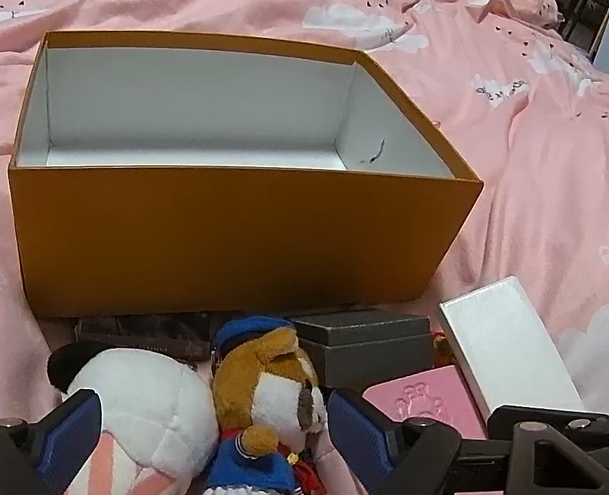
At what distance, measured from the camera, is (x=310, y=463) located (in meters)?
0.28

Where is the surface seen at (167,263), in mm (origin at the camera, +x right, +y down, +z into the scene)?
(-80, 9, 292)

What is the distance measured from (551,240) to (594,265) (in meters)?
0.04

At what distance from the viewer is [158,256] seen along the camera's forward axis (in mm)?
287

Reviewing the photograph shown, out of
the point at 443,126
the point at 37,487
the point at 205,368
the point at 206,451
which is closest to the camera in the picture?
the point at 37,487

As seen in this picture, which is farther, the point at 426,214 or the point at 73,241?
the point at 426,214

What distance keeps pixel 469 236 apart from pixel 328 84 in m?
0.20

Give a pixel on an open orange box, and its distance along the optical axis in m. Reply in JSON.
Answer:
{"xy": [232, 236], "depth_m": 0.293}

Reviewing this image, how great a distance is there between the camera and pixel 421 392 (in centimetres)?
27.0

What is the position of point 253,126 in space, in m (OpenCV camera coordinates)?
(-0.048, -0.117, 0.488)

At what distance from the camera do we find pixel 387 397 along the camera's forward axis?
0.26 m

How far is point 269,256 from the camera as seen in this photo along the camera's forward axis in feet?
1.02

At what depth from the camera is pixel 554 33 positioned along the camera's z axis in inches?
49.37

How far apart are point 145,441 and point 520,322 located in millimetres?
220

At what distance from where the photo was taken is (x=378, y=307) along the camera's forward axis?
14.95 inches

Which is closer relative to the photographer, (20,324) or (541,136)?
(20,324)

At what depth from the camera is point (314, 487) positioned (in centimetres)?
23.7

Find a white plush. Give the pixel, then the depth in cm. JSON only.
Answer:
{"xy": [143, 423], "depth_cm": 21.2}

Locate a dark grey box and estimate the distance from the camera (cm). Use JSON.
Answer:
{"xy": [370, 350], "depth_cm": 28.3}
